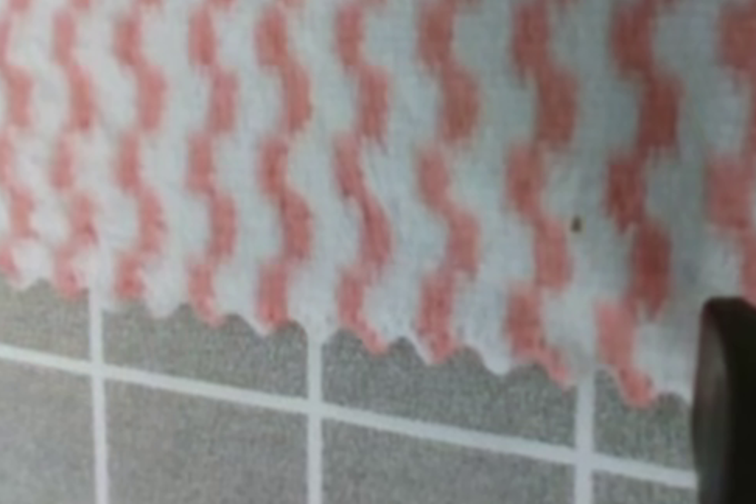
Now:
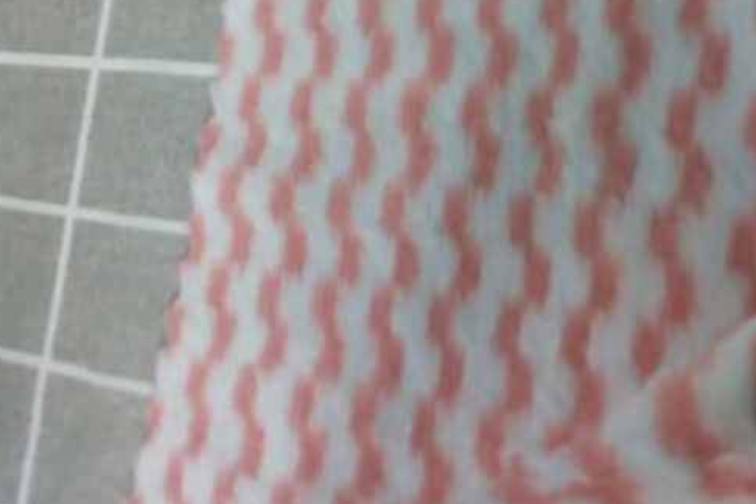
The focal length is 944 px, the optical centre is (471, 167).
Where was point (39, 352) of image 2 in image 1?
out of view
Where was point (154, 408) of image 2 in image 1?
out of view
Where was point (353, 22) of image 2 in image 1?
out of view
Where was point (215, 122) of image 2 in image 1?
out of view
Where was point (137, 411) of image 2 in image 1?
out of view
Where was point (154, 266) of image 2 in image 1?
out of view
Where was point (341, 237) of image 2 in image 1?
out of view
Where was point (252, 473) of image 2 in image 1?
out of view
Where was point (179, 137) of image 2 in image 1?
out of view
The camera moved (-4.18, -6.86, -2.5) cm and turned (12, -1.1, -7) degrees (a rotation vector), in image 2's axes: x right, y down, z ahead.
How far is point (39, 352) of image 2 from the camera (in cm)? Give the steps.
Same point in image 1: out of view, so can't triangulate
Depth ≈ 24.3 cm
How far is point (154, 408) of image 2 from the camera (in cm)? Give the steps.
Same point in image 1: out of view, so can't triangulate
Depth ≈ 22.5 cm
